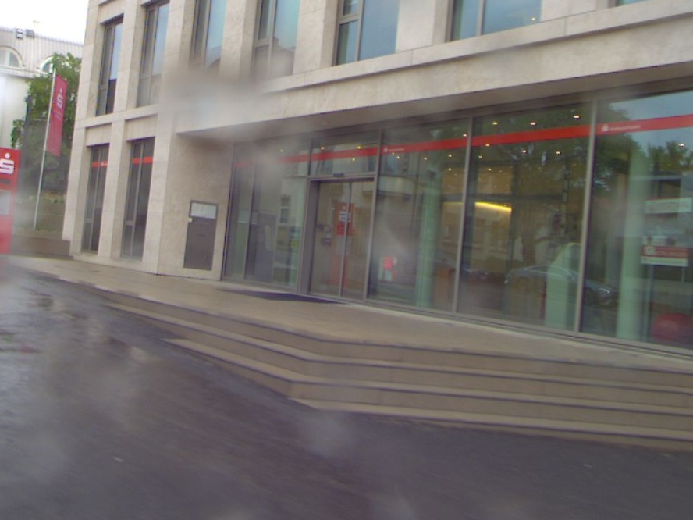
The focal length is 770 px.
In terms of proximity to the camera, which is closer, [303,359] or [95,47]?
[303,359]

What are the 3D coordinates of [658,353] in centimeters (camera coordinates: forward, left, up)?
(1074, -385, -112)

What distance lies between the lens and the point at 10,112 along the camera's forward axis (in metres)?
61.4

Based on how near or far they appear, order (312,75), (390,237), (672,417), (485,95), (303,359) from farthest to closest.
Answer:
(390,237)
(312,75)
(485,95)
(672,417)
(303,359)

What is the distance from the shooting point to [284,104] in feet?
51.6

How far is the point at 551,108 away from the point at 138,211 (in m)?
11.6

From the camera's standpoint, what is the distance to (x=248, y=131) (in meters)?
17.7

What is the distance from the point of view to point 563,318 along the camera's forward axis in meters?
12.1

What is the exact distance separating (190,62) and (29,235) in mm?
11776

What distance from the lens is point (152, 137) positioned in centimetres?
1991

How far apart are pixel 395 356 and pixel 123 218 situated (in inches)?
592

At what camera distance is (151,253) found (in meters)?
19.0

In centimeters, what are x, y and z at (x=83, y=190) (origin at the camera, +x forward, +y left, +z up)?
(2287, 815, 204)

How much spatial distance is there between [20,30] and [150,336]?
65849mm

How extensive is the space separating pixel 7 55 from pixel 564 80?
60.9m

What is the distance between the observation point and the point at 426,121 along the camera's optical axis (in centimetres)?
1442

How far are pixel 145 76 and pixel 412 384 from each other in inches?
633

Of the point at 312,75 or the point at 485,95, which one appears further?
the point at 312,75

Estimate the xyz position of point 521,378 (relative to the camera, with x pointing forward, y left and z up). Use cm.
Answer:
(767, -158, -105)

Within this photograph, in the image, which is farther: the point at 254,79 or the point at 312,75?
the point at 254,79

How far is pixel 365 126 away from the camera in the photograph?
1566 cm

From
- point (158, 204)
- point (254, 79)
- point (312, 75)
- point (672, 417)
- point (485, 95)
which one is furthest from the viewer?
point (158, 204)

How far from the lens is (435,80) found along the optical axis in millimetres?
12876
